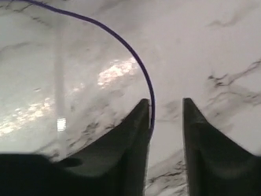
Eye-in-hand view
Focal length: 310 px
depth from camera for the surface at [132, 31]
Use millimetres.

172 mm

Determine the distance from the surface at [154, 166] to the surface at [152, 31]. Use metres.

0.108 m

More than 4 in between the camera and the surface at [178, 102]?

Yes

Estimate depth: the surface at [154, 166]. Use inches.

9.3 in

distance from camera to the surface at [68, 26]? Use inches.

6.3 in

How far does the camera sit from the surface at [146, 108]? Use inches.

5.2 in

